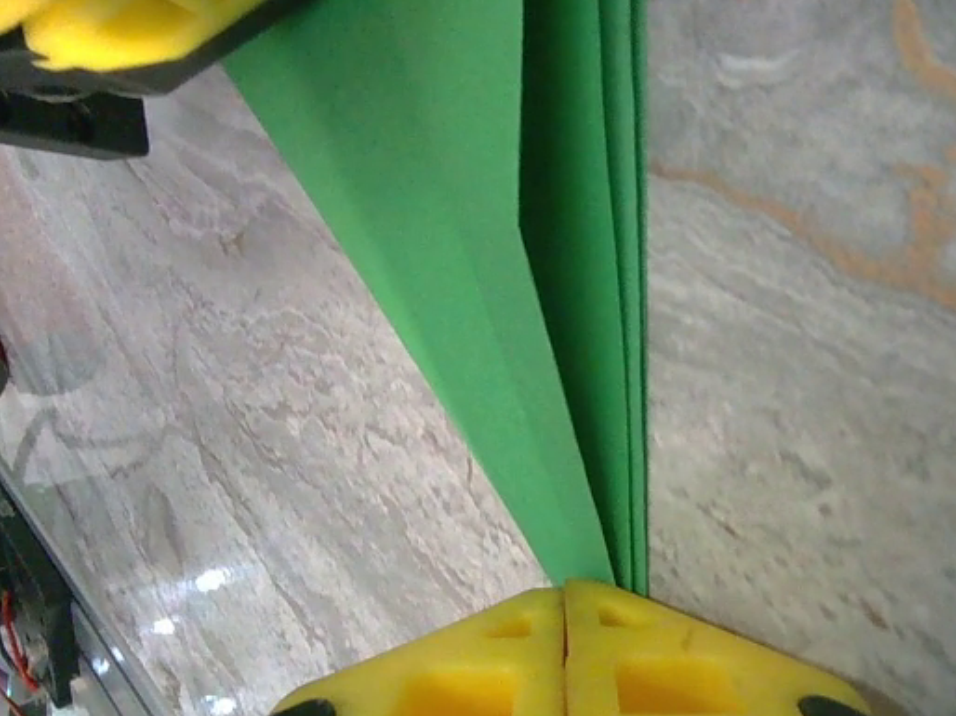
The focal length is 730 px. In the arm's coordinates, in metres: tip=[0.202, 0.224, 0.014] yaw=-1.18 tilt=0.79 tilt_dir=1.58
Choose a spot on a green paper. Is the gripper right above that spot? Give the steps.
Green paper: pixel (449, 103)
Where the gripper would land: (585, 611)
Offset right in the picture ≈ -0.021 m
Offset up in the picture ≈ 0.066 m
Picture right, in the arm's axes = (cos(yaw), sin(yaw)) = (cos(-1.18), sin(-1.18)) = (0.381, -0.925)
Picture up, in the arm's axes = (-sin(yaw), cos(yaw)) = (0.925, 0.381)
Move = offset right × picture right + offset up × picture up = -0.021 × (0.381, -0.925) + 0.066 × (0.925, 0.381) = (0.053, 0.045) m
Goal = tip + move = (0.202, 0.224) + (0.053, 0.045) = (0.255, 0.269) m
Distance to move = √(0.053² + 0.045²) = 0.070 m
Lined up (within 0.02 m)? 0.070 ≥ 0.02, so no
